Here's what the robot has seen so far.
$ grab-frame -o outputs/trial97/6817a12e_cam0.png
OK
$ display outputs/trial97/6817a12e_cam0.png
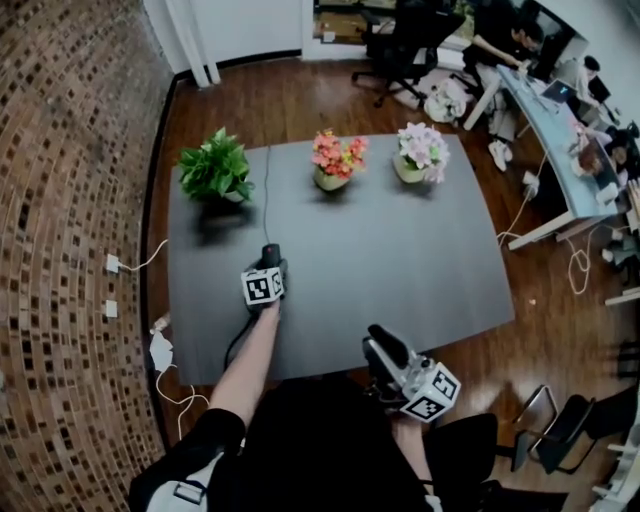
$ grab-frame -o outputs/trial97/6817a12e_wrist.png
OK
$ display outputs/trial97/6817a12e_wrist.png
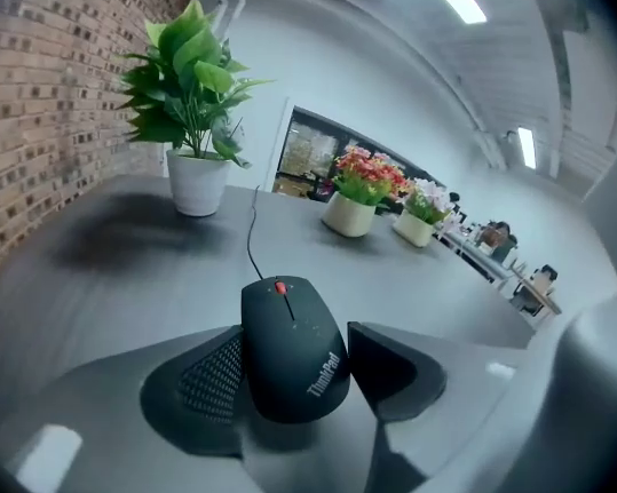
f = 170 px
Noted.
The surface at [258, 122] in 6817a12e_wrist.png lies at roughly 169 centimetres from the camera.
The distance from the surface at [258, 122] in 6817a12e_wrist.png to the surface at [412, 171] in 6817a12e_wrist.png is 293 centimetres.
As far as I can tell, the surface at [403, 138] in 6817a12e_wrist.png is 246 centimetres from the camera.
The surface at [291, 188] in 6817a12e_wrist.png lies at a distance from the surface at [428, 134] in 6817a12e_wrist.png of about 273 centimetres.
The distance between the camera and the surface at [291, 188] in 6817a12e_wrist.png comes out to 251 centimetres.
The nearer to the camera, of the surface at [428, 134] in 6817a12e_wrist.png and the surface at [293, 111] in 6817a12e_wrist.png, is the surface at [293, 111] in 6817a12e_wrist.png.
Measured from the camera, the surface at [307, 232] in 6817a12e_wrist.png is 35 centimetres away.
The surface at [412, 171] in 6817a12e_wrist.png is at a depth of 300 centimetres.
